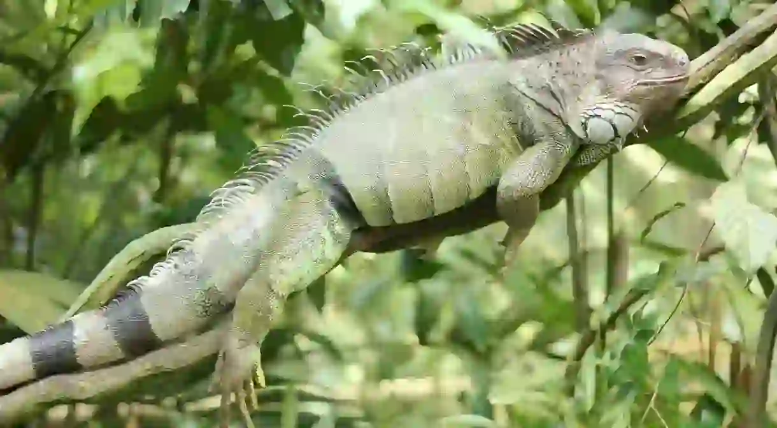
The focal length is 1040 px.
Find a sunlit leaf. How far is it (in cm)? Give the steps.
Pixel: (688, 156)
Edges: (651, 139), (727, 177)
Span in the image = √((727 − 651)² + (177 − 139)²) = 85 px
Real span ≈ 7.9 cm
Depth = focal length × real span / span in the image = 1040 × 7.9 / 85 = 96.7 cm
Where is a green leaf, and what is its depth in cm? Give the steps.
Pixel: (112, 69)
Edges: (74, 125), (148, 30)
Span in the image = √((148 − 74)² + (125 − 30)²) = 120 px
Real span ≈ 10.6 cm
Depth = focal length × real span / span in the image = 1040 × 10.6 / 120 = 91.9 cm
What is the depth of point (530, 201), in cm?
79.5
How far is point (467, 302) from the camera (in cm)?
98.4
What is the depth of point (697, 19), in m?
0.978
